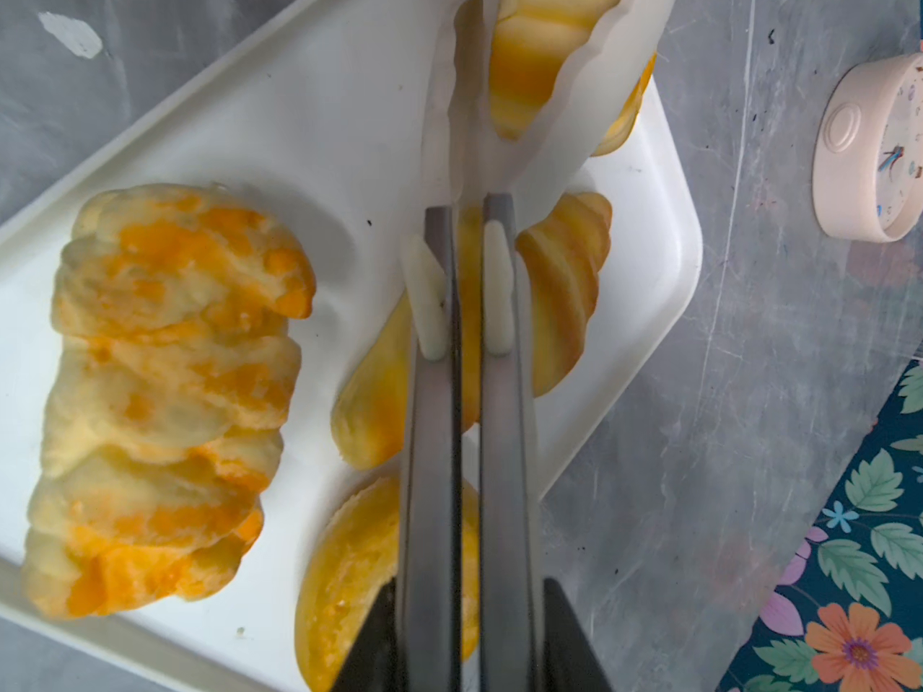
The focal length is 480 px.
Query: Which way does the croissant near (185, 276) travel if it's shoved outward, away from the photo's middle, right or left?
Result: Left
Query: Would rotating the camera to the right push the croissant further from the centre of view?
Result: Yes
